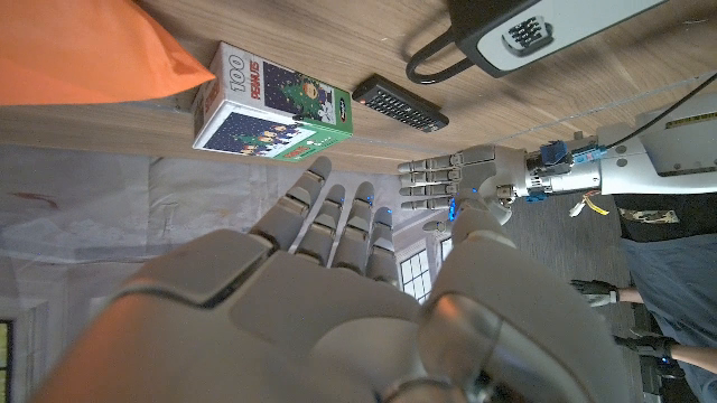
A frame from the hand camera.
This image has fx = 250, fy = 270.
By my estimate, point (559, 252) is 67.7 in from the camera.
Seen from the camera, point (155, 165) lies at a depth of 21.1 in.
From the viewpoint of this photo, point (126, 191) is 19.9 in away.
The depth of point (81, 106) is 12.8 in.
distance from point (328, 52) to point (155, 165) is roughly 19.9 in
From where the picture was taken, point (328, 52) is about 9.9 in away.
